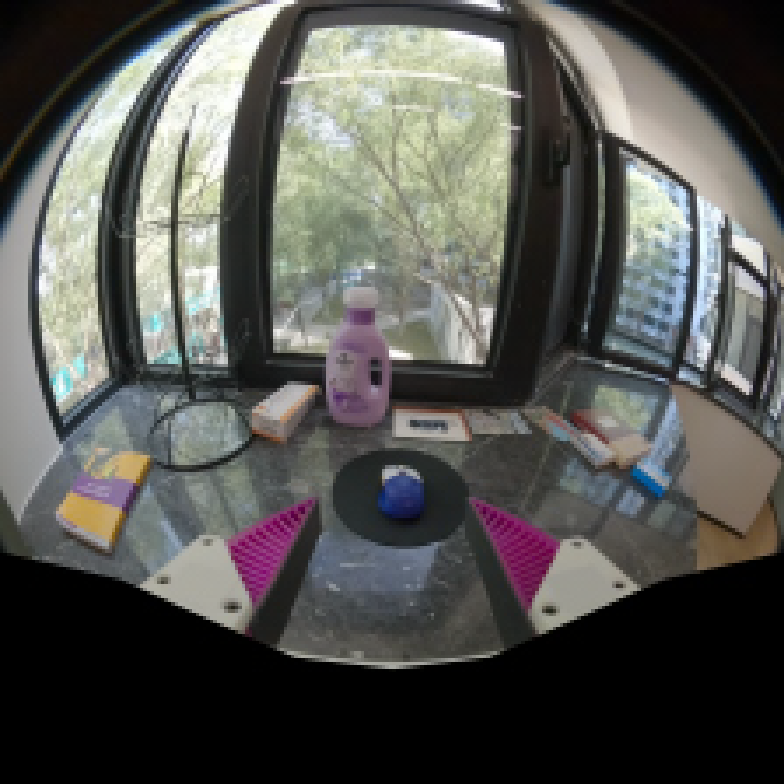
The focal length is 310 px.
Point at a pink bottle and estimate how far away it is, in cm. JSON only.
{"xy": [351, 397], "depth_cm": 58.7}
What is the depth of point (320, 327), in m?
0.70
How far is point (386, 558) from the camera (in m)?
0.35
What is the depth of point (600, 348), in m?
1.15
